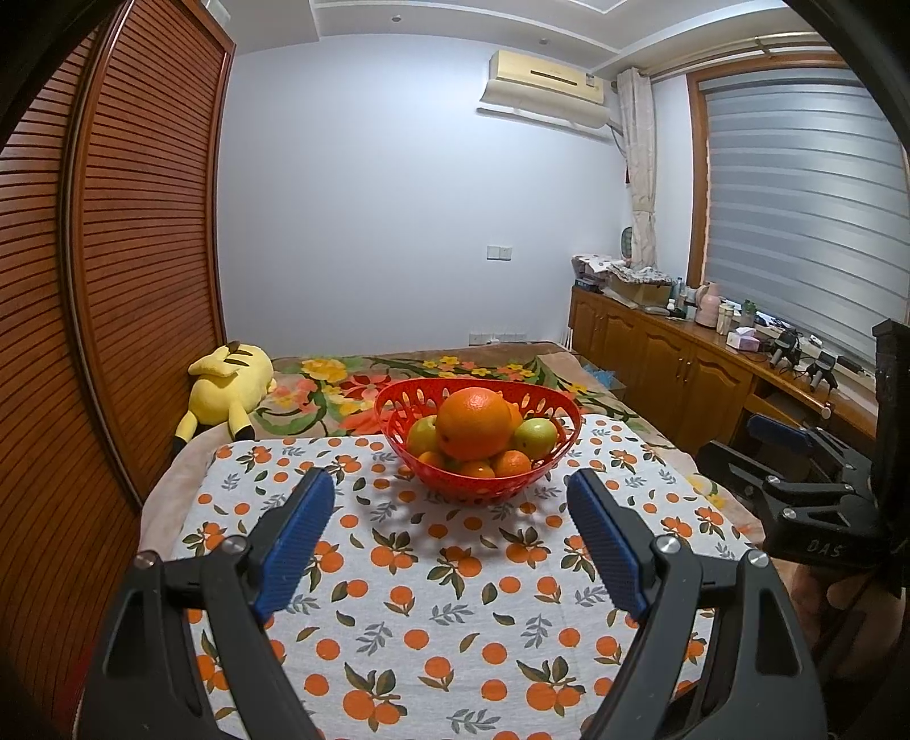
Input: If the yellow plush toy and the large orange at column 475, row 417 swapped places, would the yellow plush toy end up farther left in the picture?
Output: no
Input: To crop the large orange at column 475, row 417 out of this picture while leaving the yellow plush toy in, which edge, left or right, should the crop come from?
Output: right
